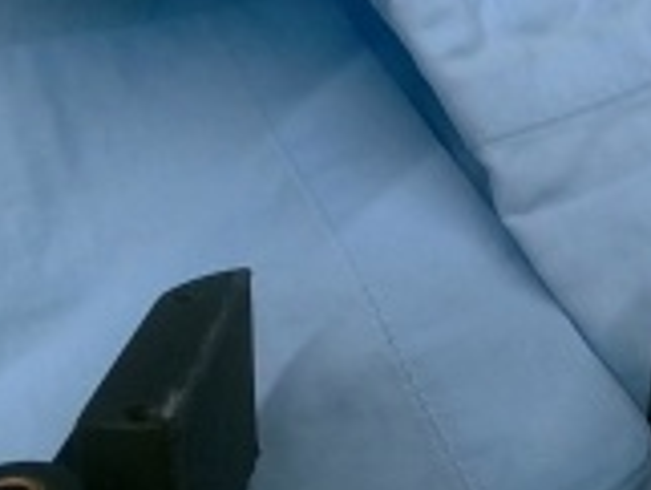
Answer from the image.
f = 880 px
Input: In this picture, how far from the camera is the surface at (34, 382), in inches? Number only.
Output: 4.1
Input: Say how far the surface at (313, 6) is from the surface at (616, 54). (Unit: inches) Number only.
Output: 1.9
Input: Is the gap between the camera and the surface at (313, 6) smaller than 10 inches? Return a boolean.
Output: true
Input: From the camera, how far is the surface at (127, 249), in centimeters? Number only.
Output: 11.6
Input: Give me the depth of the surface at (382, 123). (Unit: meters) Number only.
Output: 0.129
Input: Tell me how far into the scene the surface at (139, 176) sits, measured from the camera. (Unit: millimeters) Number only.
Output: 123
